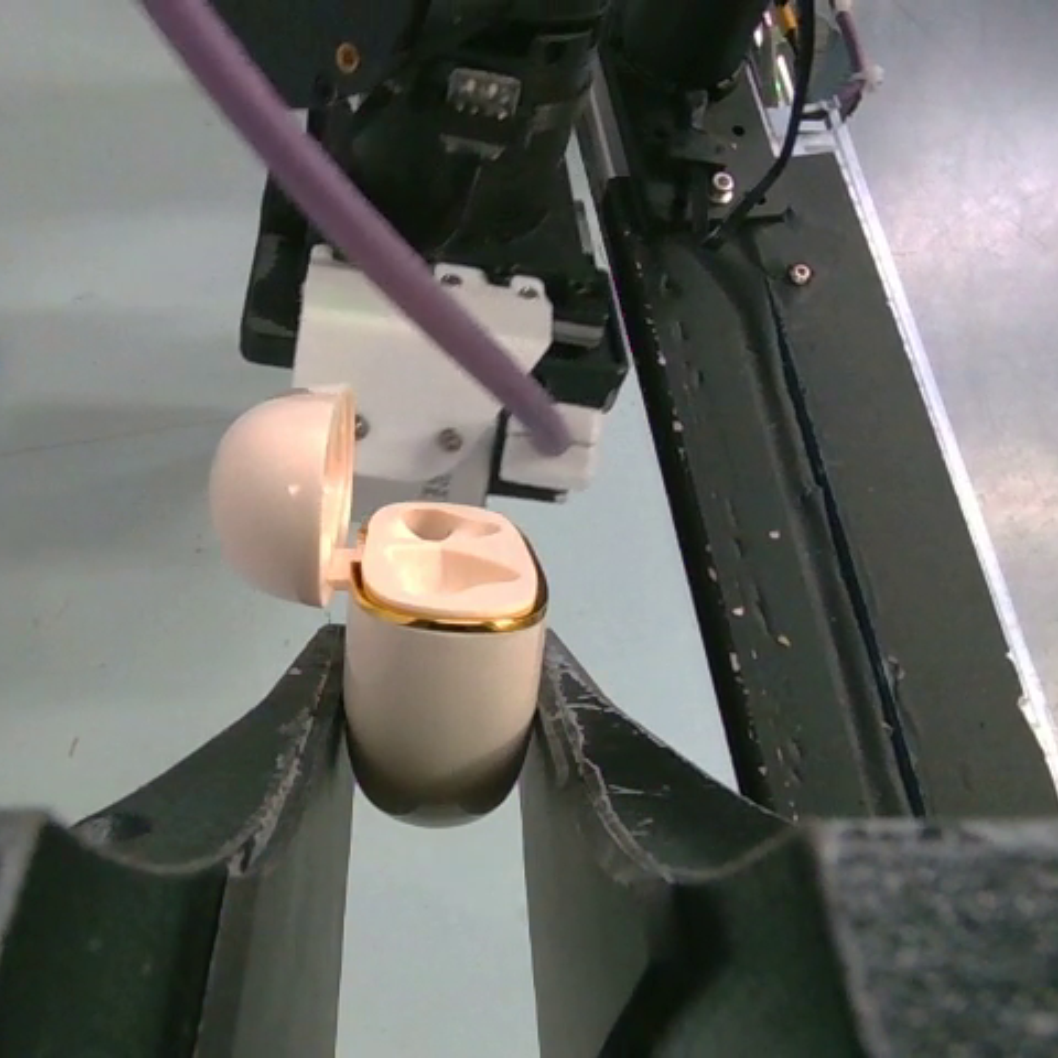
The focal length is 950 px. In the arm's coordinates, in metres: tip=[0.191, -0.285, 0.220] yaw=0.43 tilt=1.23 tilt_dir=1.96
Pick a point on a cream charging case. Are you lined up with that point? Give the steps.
Cream charging case: at (439, 578)
Going straight down, the gripper lands at: (446, 651)
Gap right in the picture: about -0.005 m
Gap up in the picture: about -0.003 m
Picture right, in the arm's axes = (cos(yaw), sin(yaw)) = (cos(0.43), sin(0.43)) = (0.909, 0.417)
Picture up, in the arm's axes = (-sin(yaw), cos(yaw)) = (-0.417, 0.909)
Move = gap right * picture right + gap up * picture up = -0.005 * (0.909, 0.417) + (-0.003) * (-0.417, 0.909) = (-0.003, -0.005) m
Target = tip + move = (0.191, -0.285) + (-0.003, -0.005) = (0.188, -0.290) m
Length of the move = sqrt((-0.003)^2 + (-0.005)^2) = 0.006 m
Lined up (within 0.02 m)? 0.006 < 0.02, so yes
